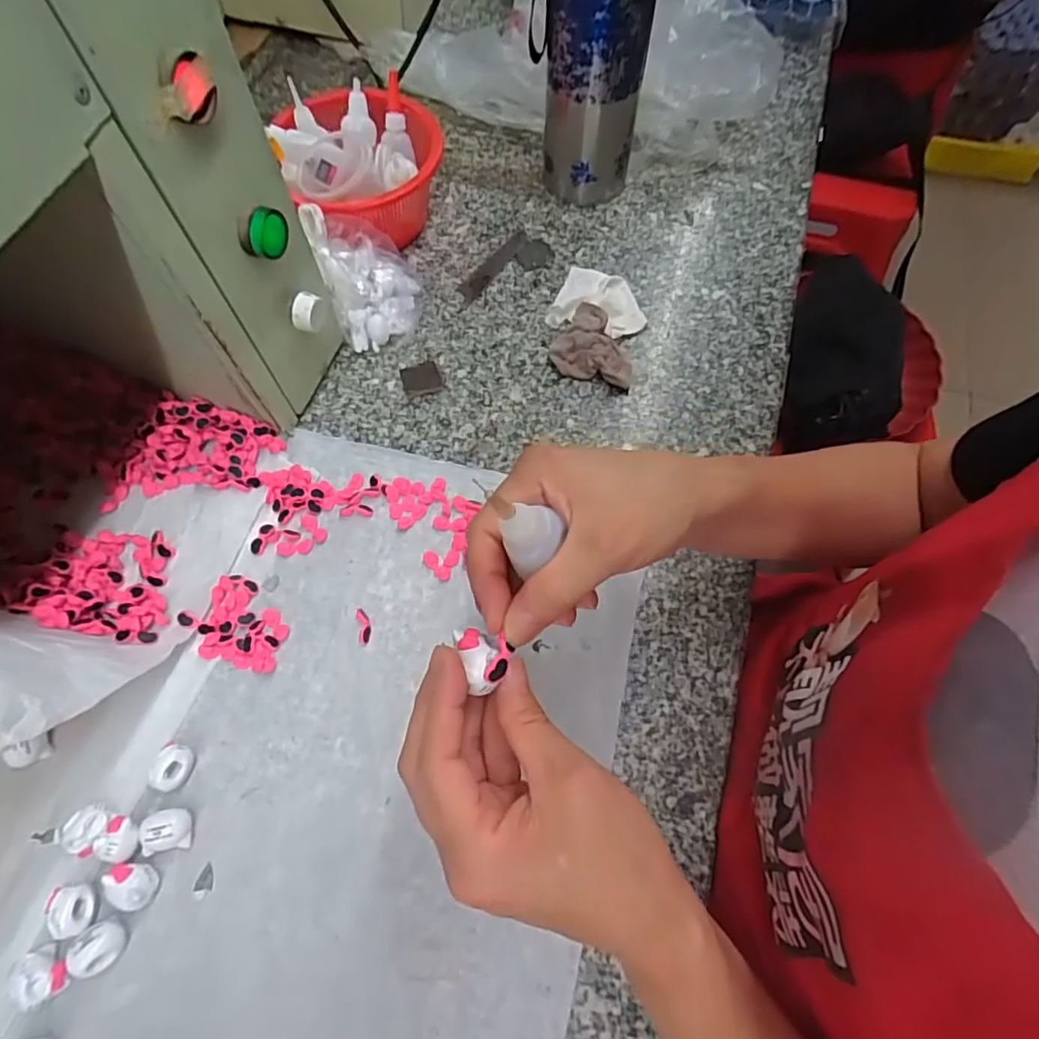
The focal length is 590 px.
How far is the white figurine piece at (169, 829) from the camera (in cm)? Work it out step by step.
Edges: (138, 832), (193, 832)
Actual size ≈ 3.1 cm
Size in the image = 193 − 138 = 55 px
Depth = focal length × actual size / size in the image = 590 × 3.1 / 55 = 33.3 cm
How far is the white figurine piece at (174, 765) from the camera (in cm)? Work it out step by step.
Edges: (183, 745), (159, 792)
Actual size ≈ 3.2 cm
Size in the image = √((183 − 159)² + (792 − 745)²) = 53 px
Depth = focal length × actual size / size in the image = 590 × 3.2 / 53 = 35.6 cm
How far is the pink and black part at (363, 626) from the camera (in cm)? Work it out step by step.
Edges: (361, 608), (365, 644)
Actual size ≈ 2.5 cm
Size in the image = √((365 − 361)² + (644 − 608)²) = 36 px
Depth = focal length × actual size / size in the image = 590 × 2.5 / 36 = 41.0 cm
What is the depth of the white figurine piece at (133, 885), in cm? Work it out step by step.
Edges: (100, 883), (160, 883)
Actual size ≈ 3.3 cm
Size in the image = 160 − 100 = 60 px
Depth = focal length × actual size / size in the image = 590 × 3.3 / 60 = 32.5 cm
